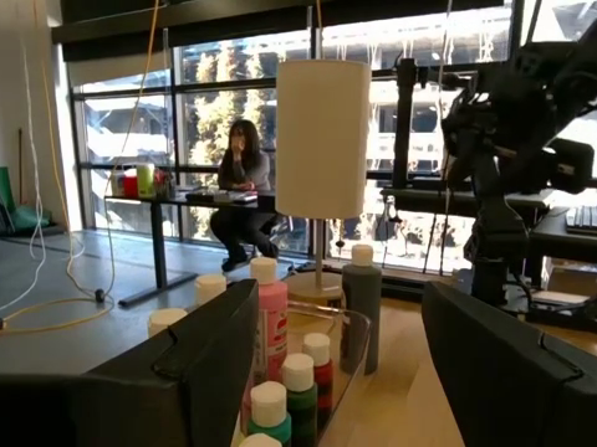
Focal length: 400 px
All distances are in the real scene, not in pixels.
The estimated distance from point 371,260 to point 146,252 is 3.89 metres.
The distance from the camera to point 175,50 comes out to 3.94 metres.
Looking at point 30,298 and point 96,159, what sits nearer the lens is point 30,298.
